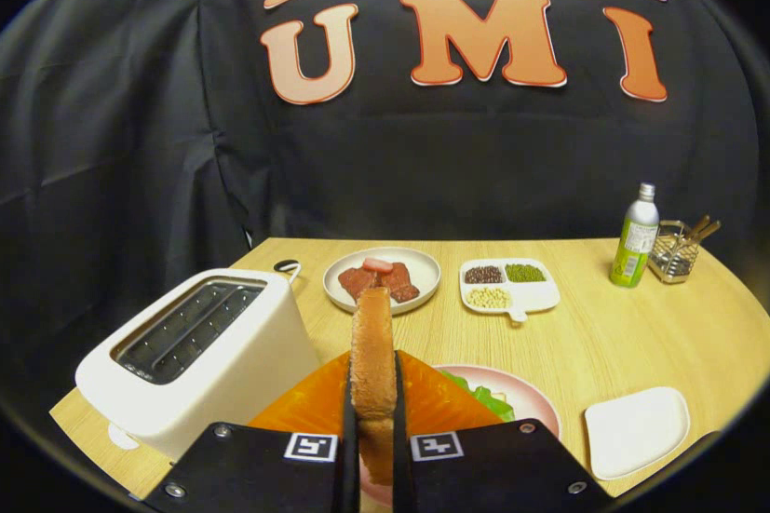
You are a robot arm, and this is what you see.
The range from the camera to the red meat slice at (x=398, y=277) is 53 centimetres.
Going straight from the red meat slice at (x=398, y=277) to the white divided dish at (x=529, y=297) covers 23 centimetres.
